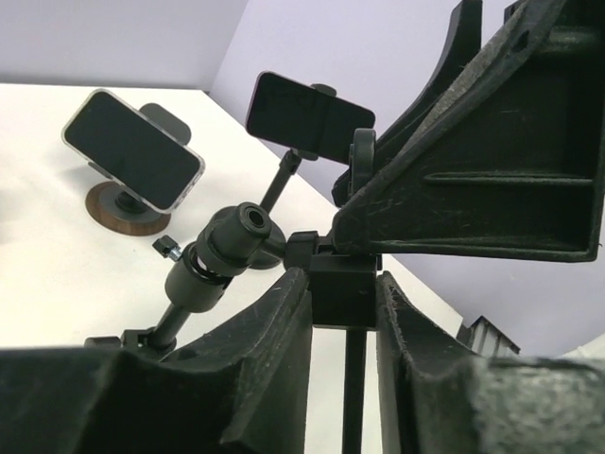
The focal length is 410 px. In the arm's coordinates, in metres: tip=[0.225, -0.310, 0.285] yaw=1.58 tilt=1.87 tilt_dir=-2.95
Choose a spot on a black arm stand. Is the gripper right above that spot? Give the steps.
Black arm stand: pixel (281, 180)
Where the gripper would land: (344, 277)
Offset right in the image ≈ -0.019 m
Offset up in the image ≈ 0.359 m
Image right, in the arm's axes = (cos(yaw), sin(yaw)) = (cos(1.58), sin(1.58)) = (-0.009, 1.000)
Image up, in the arm's axes = (-sin(yaw), cos(yaw)) = (-1.000, -0.009)
Move = offset right × image right + offset up × image up = -0.019 × (-0.009, 1.000) + 0.359 × (-1.000, -0.009) = (-0.359, -0.022) m
New position = tip + move = (0.225, -0.310) + (-0.359, -0.022) = (-0.134, -0.332) m
Distance to move = √((-0.359)² + (-0.022)²) = 0.360 m
Lined up (within 0.02 m)? 0.360 ≥ 0.02, so no
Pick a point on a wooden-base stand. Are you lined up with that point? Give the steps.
Wooden-base stand: pixel (121, 218)
Where the gripper would land: (344, 277)
Offset right in the image ≈ -0.158 m
Offset up in the image ≈ 0.285 m
Image right, in the arm's axes = (cos(yaw), sin(yaw)) = (cos(1.58), sin(1.58)) = (-0.009, 1.000)
Image up, in the arm's axes = (-sin(yaw), cos(yaw)) = (-1.000, -0.009)
Move = offset right × image right + offset up × image up = -0.158 × (-0.009, 1.000) + 0.285 × (-1.000, -0.009) = (-0.284, -0.161) m
New position = tip + move = (0.225, -0.310) + (-0.284, -0.161) = (-0.059, -0.471) m
Distance to move = √((-0.284)² + (-0.161)²) = 0.326 m
Lined up (within 0.02 m)? 0.326 ≥ 0.02, so no
